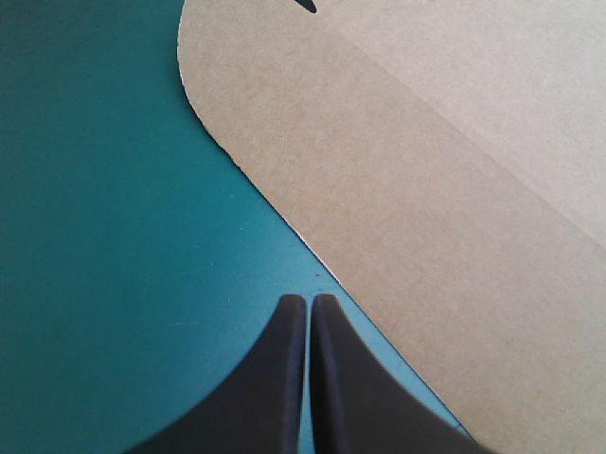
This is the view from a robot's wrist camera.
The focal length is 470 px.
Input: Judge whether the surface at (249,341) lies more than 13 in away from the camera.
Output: No.
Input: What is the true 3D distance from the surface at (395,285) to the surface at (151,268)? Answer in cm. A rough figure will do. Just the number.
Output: 13
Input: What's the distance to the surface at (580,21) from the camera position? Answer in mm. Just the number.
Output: 323
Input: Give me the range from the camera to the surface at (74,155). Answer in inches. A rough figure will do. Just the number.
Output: 12
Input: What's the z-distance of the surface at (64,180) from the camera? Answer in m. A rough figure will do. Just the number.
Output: 0.29
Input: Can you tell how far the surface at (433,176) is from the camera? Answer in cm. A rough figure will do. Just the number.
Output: 27
